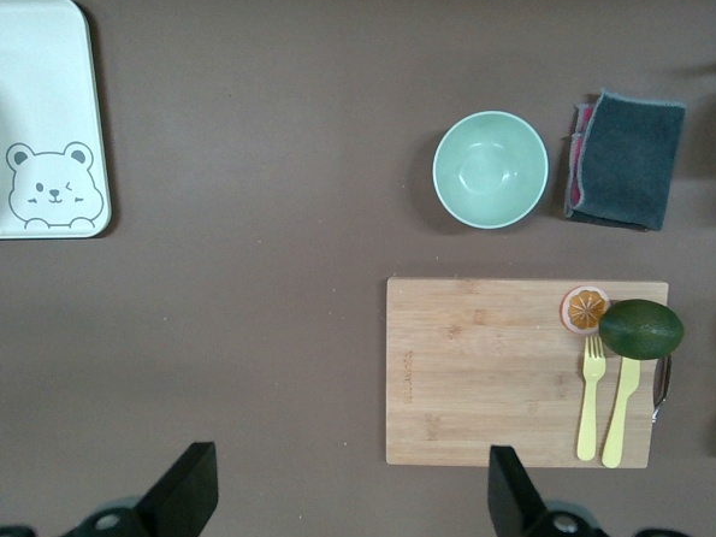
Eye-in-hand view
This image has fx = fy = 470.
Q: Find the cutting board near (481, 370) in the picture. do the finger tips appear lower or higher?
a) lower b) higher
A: a)
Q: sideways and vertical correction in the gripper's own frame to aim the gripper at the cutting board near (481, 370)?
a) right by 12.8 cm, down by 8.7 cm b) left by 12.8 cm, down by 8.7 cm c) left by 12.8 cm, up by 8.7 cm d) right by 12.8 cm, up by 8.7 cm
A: a)
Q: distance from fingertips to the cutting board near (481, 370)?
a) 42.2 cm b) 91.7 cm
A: a)
